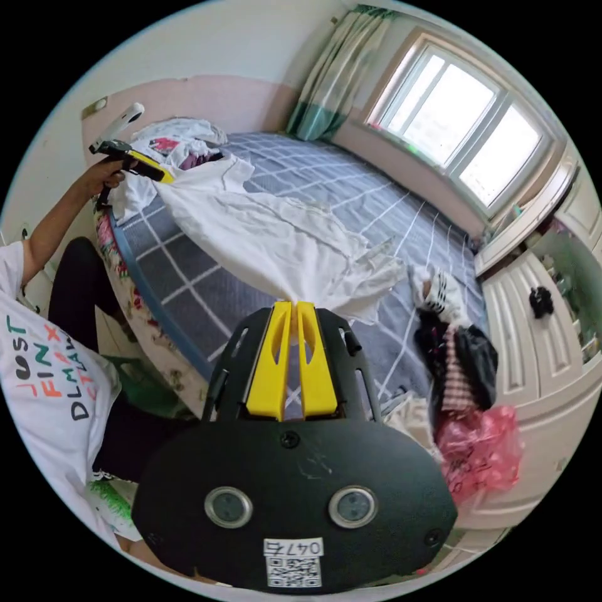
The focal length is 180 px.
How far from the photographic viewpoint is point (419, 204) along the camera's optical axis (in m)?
1.399

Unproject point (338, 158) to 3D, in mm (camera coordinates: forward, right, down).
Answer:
(1330, 345, -1398)

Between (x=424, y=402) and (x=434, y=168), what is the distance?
1954 mm

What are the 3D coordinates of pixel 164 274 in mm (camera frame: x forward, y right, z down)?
(404, -390, -83)

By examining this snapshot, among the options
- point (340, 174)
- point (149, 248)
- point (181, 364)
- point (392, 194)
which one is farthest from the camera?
point (392, 194)

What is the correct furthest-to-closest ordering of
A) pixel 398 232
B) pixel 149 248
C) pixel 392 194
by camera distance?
pixel 392 194 → pixel 398 232 → pixel 149 248

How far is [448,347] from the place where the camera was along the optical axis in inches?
19.66

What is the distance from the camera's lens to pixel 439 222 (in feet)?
4.517

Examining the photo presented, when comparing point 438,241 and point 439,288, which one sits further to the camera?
point 438,241

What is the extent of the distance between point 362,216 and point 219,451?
1.035 meters

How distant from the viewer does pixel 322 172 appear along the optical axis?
1.002m

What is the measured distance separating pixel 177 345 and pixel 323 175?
120.6 cm

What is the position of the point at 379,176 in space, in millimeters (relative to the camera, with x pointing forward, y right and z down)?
(1404, 766, -1284)

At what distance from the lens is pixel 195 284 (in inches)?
16.67

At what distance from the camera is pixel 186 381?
33.7cm

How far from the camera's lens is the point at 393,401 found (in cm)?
41.9

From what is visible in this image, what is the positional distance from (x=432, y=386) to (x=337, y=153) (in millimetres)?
2073

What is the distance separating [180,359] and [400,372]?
622 millimetres

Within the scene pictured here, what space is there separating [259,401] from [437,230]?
6.029 feet

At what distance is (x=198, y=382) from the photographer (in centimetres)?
34.2

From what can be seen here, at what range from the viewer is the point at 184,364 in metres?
0.348

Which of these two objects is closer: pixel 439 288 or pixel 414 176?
pixel 439 288

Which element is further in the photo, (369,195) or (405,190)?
(405,190)
